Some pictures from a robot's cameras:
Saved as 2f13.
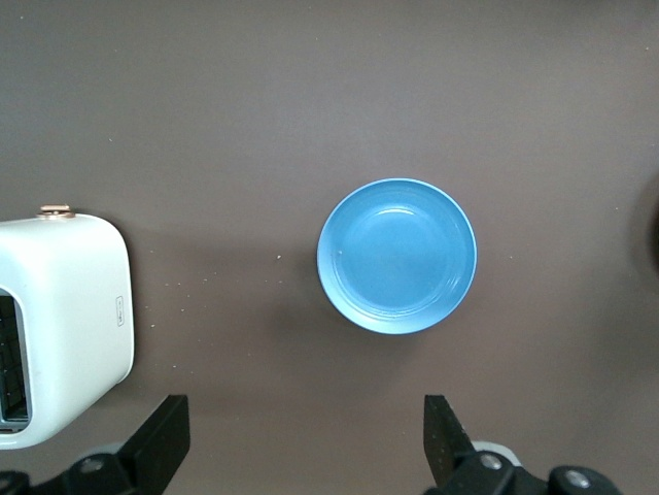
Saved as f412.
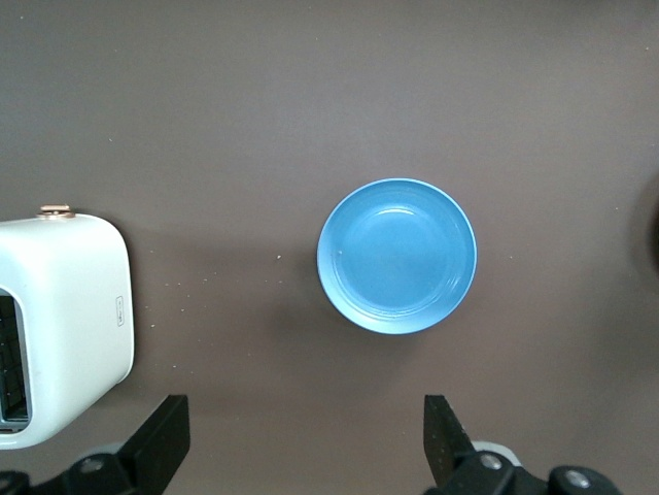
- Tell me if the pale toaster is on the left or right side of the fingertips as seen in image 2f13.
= left
